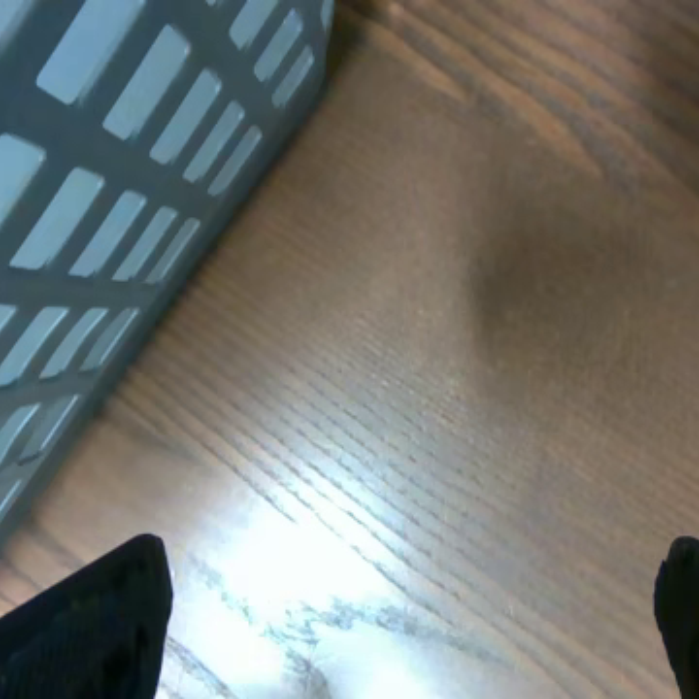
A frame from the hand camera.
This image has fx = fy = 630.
Q1. how far is the grey basket at pixel <35, 138> in front of gripper along the direction its pointing
[centimetres]
A1. 5.4 cm

Q2. Tell me if the grey basket at pixel <35, 138> is further right than the fingers. Write 1 for yes and 0 for no.
A2. 0

Q3. Which direction along the image's vertical axis must the gripper shift to point at the grey basket at pixel <35, 138>?
A3. up

